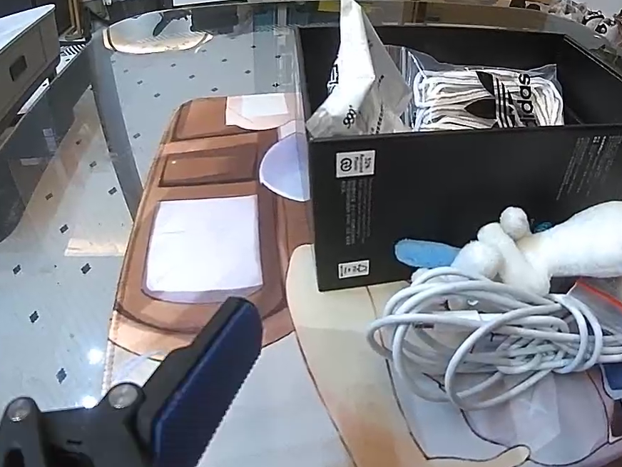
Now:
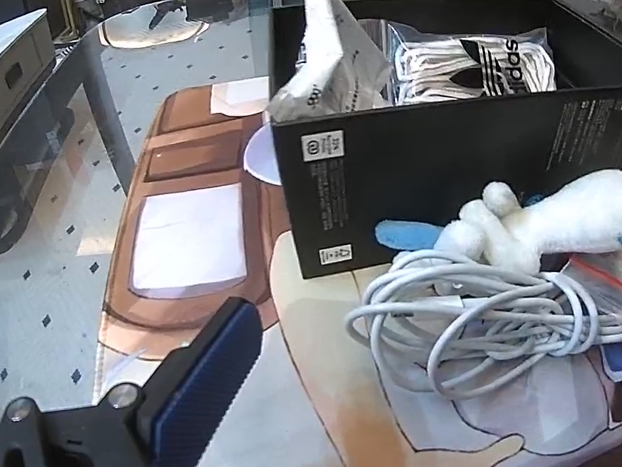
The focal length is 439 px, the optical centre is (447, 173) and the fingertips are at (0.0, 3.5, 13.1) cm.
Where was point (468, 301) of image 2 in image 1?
[484, 316]
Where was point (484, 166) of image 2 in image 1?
[499, 193]
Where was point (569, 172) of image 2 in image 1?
[577, 202]
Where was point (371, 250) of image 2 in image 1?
[387, 267]
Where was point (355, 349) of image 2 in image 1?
[371, 359]
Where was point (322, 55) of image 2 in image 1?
[354, 77]
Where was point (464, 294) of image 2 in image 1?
[480, 310]
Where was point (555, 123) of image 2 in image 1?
[567, 156]
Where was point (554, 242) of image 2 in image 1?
[563, 266]
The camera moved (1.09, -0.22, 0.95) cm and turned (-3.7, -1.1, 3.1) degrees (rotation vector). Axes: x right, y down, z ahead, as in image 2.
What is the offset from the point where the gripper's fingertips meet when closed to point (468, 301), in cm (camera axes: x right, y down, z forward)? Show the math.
In image 1: (484, 316)
Lens distortion: small
With the camera's turn undone = (484, 316) rotated by (3.7, 1.1, -3.1) degrees = (499, 283)
Disparity in x = 499 − 468 = 31 px
Pixels from centre = 499 − 447 = 52 px
Depth = (focal length × move right − pixels from centre × move ahead) ÷ disparity = (439 × 1.09 − 52 × 0.95) ÷ 31 = (478.51 − 49.4) ÷ 31 = 429.11 ÷ 31 = 13.8 cm
Right of the camera ≈ 0.7 cm
Down from the camera ≈ 4.2 cm
Offset = (right, down, depth) − fingertips = (0.7, 4.2, 13.8) − (0.0, 3.5, 13.1) = (0.7, 0.7, 0.7) cm
Between the fingers? maybe
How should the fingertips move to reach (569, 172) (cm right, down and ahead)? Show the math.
In image 1: (577, 202)
Lens distortion: small
With the camera's turn undone = (577, 202) rotated by (3.7, 1.1, -3.1) degrees = (587, 166)
Disparity in x = 587 − 569 = 18 px
Pixels from centre = 587 − 447 = 140 px
Depth = (focal length × move right − pixels from centre × move ahead) ÷ disparity = (439 × 1.09 − 140 × 0.95) ÷ 18 = (478.51 − 133) ÷ 18 = 345.51 ÷ 18 = 19.2 cm
Right of the camera ≈ 5.5 cm
Down from the camera ≈ 0.0 cm
Offset = (right, down, depth) − fingertips = (5.5, 0.0, 19.2) − (0.0, 3.5, 13.1) = (5.5, -3.5, 6.1) cm
Between the fingers? no
